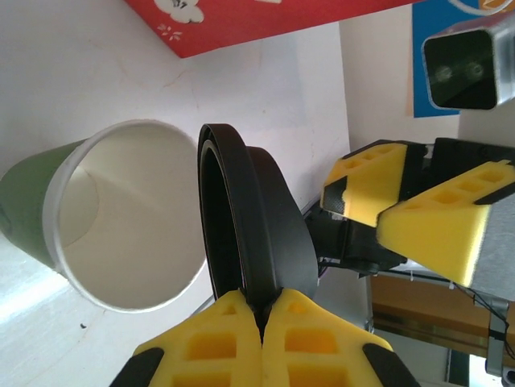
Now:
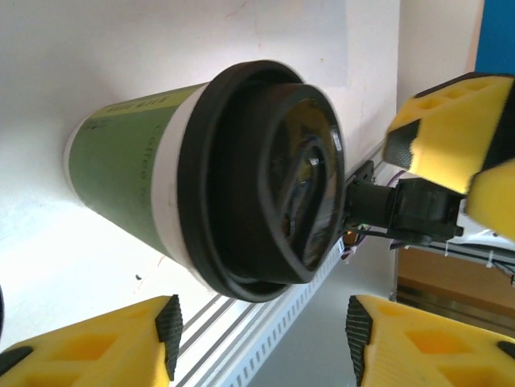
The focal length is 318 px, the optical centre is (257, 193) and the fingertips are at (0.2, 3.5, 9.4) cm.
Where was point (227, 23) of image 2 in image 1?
[164, 92]
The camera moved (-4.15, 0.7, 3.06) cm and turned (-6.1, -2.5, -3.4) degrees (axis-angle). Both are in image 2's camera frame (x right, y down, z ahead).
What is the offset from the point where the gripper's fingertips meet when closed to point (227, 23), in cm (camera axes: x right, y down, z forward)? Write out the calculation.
In image 1: (164, 92)
Lens distortion: small
With the camera's turn undone = (164, 92) rotated by (6.1, 2.5, 3.4) degrees = (183, 50)
Parallax in x = 183 − 227 = -44 px
Pixels from centre = 183 − 257 = -74 px
Depth = (focal length × move right − pixels from centre × move ahead) / parallax = (318 × (-4.15) − (-74) × 3.06) / (-44) = (-1319.7 − (-226.44)) / (-44) = -1093.26 / (-44) = 24.8 cm
Right of the camera = (x − centre x) × depth / focal length = (227 − 257) × 24.8 / 318 = -2.3 cm
Down from the camera = (y − centre y) × depth / focal length = (23 − 193) × 24.8 / 318 = -13.3 cm
From the fingertips = (right, down, depth) − fingertips = (-2.3, -13.3, 24.8) − (0.2, 3.5, 9.4) = (-2.5, -16.8, 15.4) cm
Between the fingers? no
